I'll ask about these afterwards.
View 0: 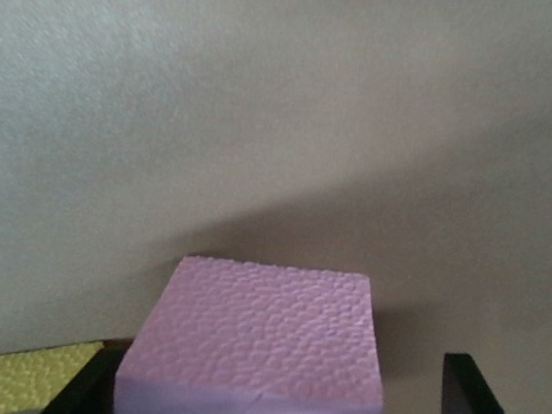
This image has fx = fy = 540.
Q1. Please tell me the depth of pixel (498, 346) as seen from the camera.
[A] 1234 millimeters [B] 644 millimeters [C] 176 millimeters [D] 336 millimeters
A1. [C] 176 millimeters

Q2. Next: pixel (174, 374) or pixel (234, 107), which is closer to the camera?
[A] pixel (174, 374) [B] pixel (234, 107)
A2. [A] pixel (174, 374)

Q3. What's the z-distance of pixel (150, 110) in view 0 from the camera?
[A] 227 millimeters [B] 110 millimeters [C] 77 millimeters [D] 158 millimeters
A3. [D] 158 millimeters

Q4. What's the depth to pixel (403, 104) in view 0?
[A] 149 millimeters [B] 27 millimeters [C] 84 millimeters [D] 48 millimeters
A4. [A] 149 millimeters

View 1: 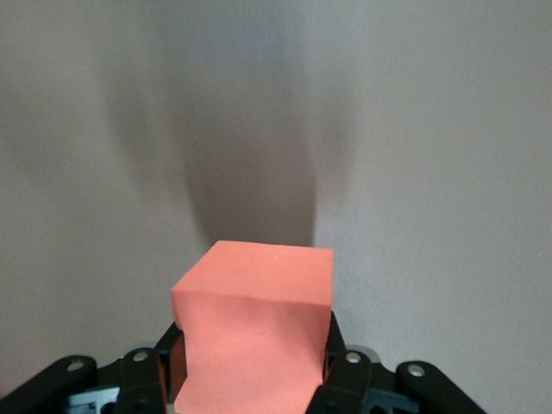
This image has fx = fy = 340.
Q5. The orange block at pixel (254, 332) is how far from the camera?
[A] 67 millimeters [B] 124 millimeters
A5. [B] 124 millimeters

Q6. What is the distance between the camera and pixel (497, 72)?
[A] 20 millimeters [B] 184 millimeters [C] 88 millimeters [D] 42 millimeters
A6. [B] 184 millimeters

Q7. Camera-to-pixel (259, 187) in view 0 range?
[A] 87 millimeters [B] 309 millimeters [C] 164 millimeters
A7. [C] 164 millimeters

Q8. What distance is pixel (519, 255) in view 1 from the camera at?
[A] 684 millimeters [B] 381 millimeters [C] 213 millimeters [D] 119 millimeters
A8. [C] 213 millimeters

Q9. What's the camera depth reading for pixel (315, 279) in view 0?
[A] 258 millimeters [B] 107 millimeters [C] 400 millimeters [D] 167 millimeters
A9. [D] 167 millimeters

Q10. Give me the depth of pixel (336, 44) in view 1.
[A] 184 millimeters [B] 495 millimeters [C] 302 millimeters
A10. [A] 184 millimeters

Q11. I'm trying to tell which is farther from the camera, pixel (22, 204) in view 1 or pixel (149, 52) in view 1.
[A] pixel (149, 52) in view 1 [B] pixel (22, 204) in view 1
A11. [B] pixel (22, 204) in view 1

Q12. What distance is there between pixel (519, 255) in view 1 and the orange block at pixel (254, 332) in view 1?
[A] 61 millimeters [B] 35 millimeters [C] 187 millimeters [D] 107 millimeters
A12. [C] 187 millimeters

